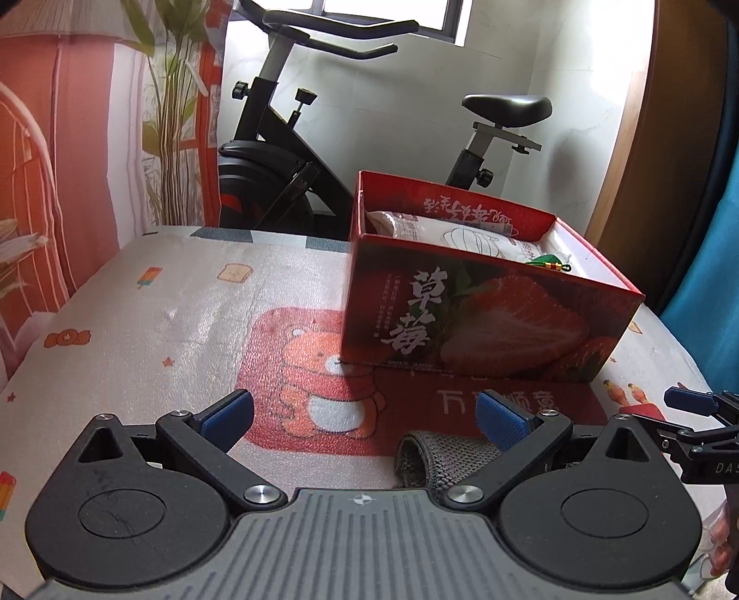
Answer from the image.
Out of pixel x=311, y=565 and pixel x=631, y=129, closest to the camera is pixel x=311, y=565.
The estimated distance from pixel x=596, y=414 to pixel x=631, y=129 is 0.614 metres.
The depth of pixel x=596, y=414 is 0.310 metres.
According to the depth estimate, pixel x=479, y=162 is 0.847 metres from the camera.
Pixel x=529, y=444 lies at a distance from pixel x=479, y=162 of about 0.928 metres.
